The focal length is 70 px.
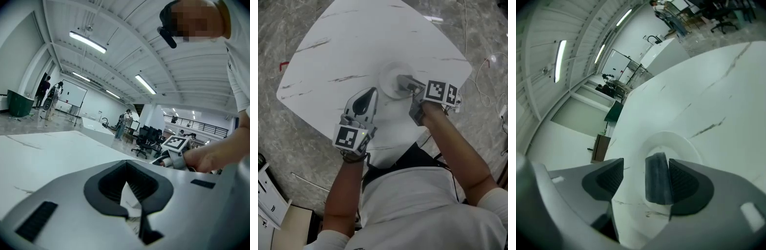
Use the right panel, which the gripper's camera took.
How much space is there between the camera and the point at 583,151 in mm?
2064

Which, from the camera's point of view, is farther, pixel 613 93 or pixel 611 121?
pixel 613 93

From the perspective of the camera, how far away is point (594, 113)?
3282mm

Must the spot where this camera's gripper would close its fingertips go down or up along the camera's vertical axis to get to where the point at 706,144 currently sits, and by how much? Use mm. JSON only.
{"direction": "up", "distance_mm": 21}

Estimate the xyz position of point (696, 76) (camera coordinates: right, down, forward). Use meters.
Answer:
(0.131, -0.115, 0.127)

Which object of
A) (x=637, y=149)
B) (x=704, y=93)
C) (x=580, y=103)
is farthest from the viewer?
(x=580, y=103)

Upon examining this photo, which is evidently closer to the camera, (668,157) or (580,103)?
(668,157)

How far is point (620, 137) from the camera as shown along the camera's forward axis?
1.228 feet

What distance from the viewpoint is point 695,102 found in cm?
11.8

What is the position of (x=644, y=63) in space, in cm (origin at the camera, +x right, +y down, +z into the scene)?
(5.9, -148.4, 146.6)

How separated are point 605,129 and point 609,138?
87.5cm

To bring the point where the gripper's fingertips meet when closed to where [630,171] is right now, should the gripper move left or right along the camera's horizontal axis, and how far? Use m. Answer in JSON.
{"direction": "left", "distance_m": 0.032}

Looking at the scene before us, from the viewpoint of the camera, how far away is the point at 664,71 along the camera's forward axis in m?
0.250

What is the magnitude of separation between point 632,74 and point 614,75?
8.294 feet

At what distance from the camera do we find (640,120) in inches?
10.57

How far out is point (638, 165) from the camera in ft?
0.630

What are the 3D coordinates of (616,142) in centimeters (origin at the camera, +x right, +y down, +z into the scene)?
(-14.2, 9.9, 40.7)

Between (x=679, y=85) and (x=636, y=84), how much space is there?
3.771 m

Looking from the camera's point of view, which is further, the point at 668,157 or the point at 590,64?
the point at 590,64

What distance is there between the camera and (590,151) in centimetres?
221.6

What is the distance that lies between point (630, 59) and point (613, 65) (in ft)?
2.652

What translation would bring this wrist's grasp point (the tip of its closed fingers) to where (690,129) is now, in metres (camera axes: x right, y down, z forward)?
(0.087, -0.043, 0.006)

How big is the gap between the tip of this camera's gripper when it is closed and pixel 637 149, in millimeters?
115

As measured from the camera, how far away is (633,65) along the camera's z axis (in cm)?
293.5

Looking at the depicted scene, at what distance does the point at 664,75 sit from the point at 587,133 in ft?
10.762

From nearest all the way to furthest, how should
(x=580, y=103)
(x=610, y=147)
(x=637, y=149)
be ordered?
1. (x=637, y=149)
2. (x=610, y=147)
3. (x=580, y=103)

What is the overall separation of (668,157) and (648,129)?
0.105 metres
